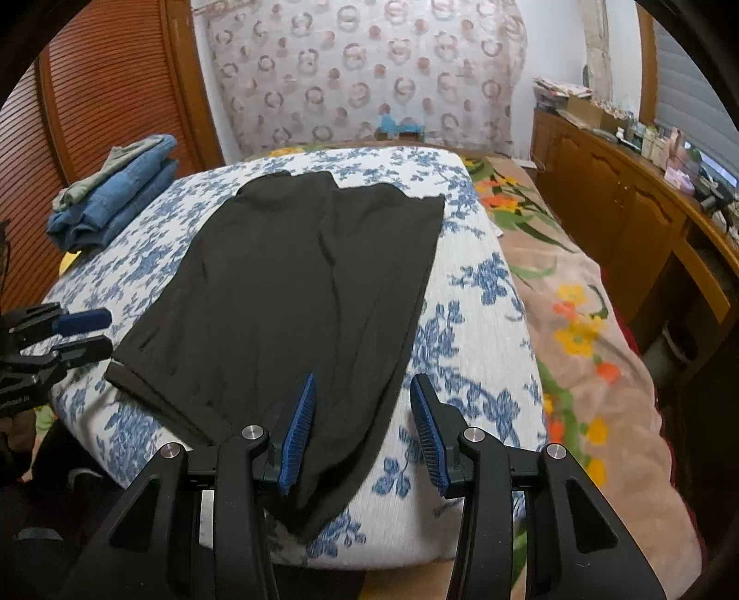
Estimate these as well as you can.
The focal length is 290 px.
Q: what's the real distance the point at (318, 142) to the flowered blanket at (578, 333)
Report lengths in m. Roughly is fine.
A: 2.10
Q: How far away does the flowered blanket at (578, 333) sit from the point where this was shot in m? Roughly is fine.
A: 0.42
Q: Distance from camera to the patterned headboard cover at (360, 69): does it exceed 4 meters?
A: No.
